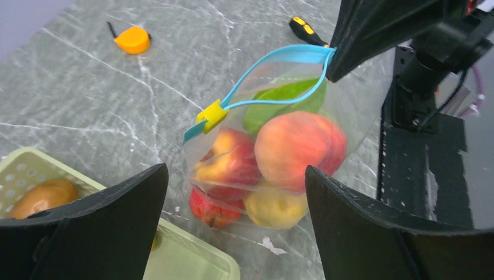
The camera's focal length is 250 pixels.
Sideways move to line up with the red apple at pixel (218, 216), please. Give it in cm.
left: 2.6

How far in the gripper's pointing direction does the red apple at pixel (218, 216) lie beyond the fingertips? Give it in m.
0.035

